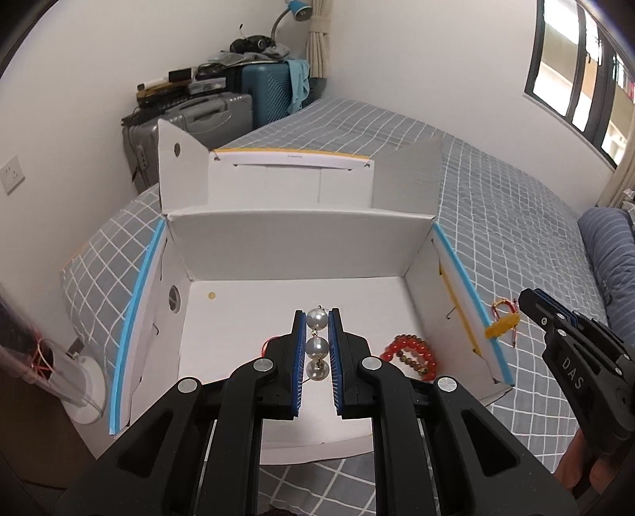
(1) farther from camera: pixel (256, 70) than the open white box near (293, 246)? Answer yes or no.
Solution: Yes.
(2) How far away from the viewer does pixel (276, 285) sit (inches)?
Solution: It's about 13.2 in away.
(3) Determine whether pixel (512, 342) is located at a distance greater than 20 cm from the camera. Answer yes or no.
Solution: Yes.
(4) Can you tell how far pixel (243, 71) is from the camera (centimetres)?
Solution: The camera is 70.8 cm from pixel (243, 71).
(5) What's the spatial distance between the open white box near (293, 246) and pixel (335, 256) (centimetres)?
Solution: About 5.9 cm, straight-line.
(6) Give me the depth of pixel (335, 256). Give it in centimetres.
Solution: That's 32.1 cm.
